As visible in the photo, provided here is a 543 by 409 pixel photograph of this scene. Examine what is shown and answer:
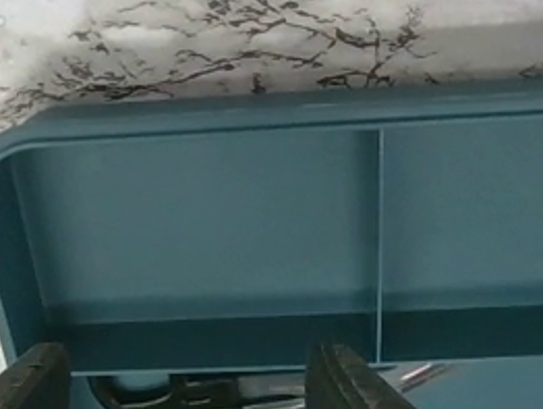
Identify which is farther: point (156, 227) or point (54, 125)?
point (156, 227)

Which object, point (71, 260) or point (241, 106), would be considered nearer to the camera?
point (241, 106)

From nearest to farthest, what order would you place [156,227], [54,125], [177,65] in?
1. [54,125]
2. [177,65]
3. [156,227]

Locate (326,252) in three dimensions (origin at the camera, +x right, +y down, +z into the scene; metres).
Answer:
(0.016, 0.014, 0.245)

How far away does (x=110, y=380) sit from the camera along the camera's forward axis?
0.878 feet

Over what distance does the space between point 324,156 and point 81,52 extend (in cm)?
7.2

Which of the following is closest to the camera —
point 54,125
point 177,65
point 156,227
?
point 54,125

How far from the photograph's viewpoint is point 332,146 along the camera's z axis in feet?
0.753

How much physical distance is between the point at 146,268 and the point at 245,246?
32 mm

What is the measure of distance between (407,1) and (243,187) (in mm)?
67

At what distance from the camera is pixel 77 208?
0.783 ft

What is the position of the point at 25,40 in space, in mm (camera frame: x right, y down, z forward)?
(-66, -43, 217)

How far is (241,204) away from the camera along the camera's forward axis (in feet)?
0.781

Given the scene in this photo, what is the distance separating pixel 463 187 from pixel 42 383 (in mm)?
149

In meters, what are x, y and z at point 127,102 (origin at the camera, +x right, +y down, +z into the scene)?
(-0.039, -0.027, 0.223)

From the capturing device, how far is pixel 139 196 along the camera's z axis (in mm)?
237

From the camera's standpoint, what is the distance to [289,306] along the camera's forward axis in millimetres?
255

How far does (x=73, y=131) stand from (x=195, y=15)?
0.147ft

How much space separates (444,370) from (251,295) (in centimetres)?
6.8

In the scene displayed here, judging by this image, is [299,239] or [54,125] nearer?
[54,125]

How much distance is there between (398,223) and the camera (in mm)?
240

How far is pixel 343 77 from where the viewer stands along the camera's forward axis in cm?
22.2

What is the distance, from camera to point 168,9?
0.213 m
